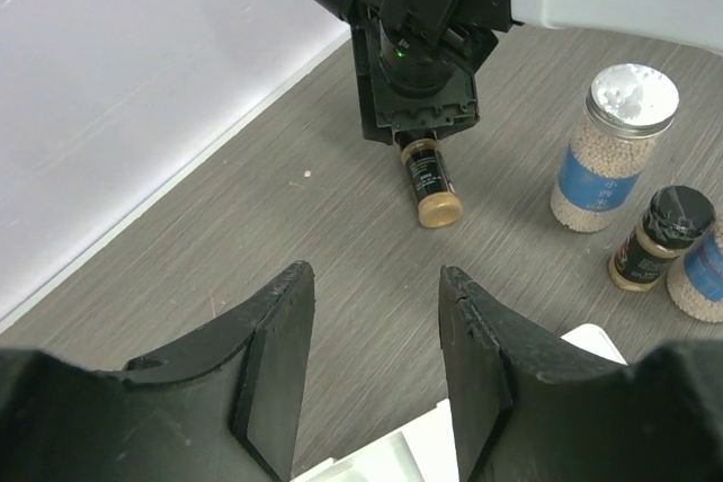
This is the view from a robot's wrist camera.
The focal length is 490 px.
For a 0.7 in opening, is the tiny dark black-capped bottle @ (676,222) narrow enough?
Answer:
nope
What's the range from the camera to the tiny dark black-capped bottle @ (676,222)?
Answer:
The depth is 323 mm.
